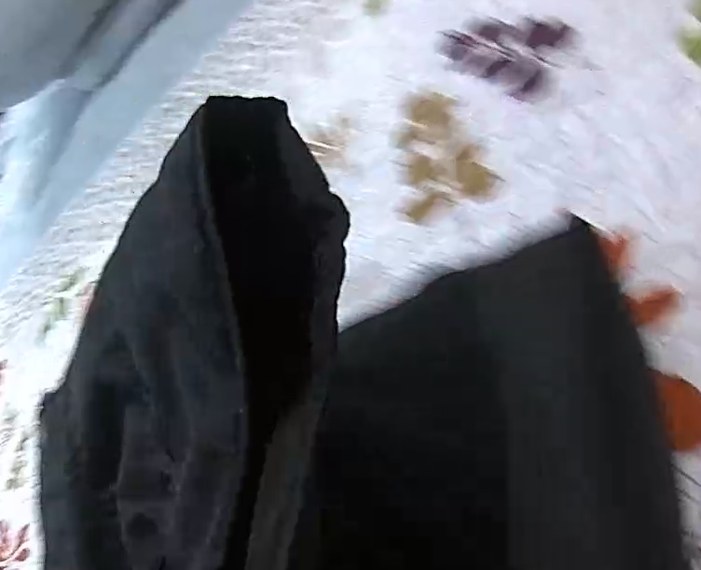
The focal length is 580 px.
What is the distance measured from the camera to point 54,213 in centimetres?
88.4

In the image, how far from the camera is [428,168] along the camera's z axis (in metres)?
0.302

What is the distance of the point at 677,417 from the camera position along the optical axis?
0.169 m

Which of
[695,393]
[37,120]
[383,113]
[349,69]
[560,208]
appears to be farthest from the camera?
[37,120]

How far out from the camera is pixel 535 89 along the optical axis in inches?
10.61

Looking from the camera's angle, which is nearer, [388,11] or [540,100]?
[540,100]

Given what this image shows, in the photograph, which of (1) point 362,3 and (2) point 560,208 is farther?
(1) point 362,3

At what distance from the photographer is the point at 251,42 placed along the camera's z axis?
57.9 cm

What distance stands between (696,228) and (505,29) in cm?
16.8

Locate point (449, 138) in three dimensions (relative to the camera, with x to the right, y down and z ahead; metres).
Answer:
(0.055, -0.079, 0.299)

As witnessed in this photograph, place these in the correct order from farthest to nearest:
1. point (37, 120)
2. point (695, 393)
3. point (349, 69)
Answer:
point (37, 120) → point (349, 69) → point (695, 393)

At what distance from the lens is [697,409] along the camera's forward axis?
0.165 metres

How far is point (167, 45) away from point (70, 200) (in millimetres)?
295

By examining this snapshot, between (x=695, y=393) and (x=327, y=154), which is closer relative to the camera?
(x=695, y=393)

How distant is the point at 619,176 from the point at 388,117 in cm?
16.3

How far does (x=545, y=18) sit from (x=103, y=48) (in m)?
0.844

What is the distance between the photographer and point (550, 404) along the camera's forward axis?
0.180 meters

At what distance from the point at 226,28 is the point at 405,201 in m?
0.476

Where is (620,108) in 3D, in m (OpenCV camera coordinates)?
(0.123, -0.084, 0.230)

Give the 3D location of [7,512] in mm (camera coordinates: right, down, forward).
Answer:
(-412, 264, 562)

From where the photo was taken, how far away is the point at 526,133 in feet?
0.865

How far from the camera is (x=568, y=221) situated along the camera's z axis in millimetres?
228

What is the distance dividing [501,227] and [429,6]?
0.642 feet
